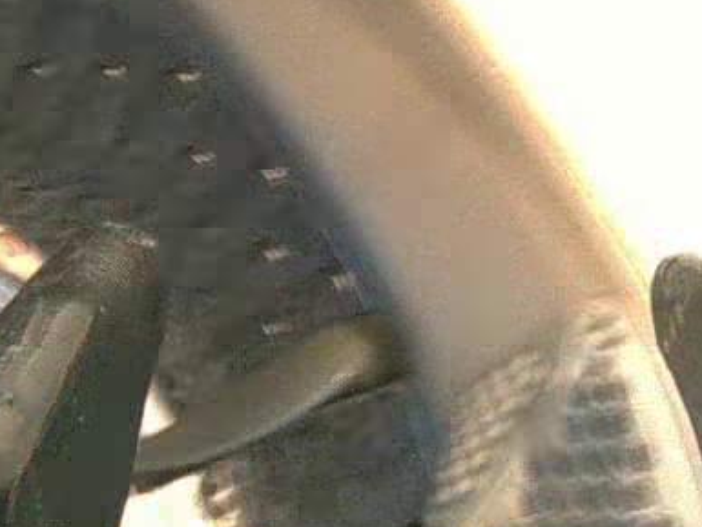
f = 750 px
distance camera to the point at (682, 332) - 97 millimetres
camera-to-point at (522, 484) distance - 185 millimetres
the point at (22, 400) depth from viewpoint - 64 millimetres
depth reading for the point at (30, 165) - 422 millimetres
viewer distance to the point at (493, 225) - 186 millimetres
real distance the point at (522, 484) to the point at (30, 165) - 346 millimetres
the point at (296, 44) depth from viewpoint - 192 millimetres
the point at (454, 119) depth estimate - 171 millimetres
